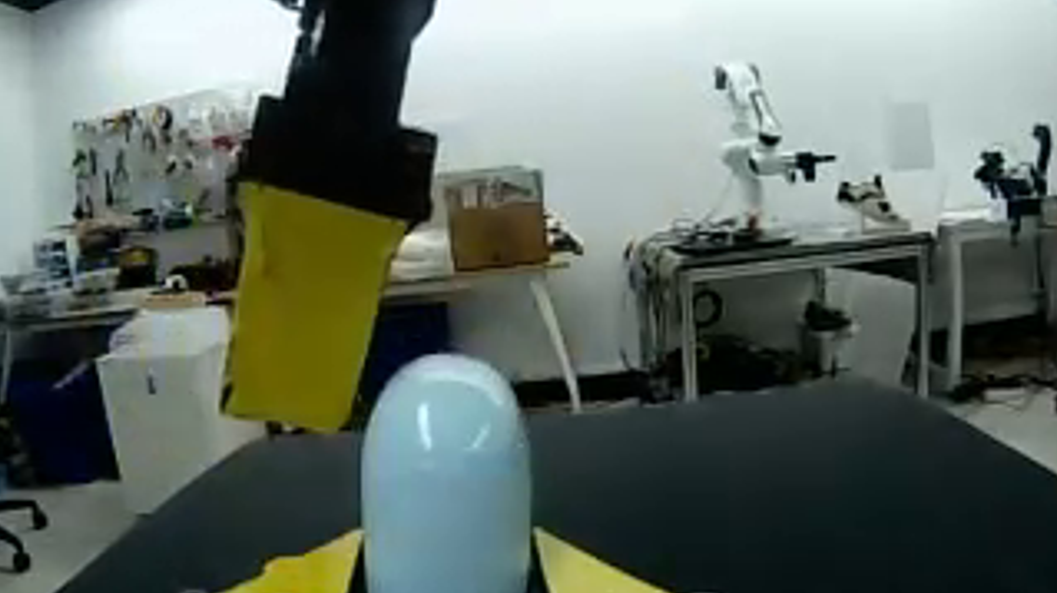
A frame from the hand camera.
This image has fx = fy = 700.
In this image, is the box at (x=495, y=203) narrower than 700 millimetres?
yes

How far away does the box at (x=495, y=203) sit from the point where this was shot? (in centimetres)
Looks like 247.9 centimetres.

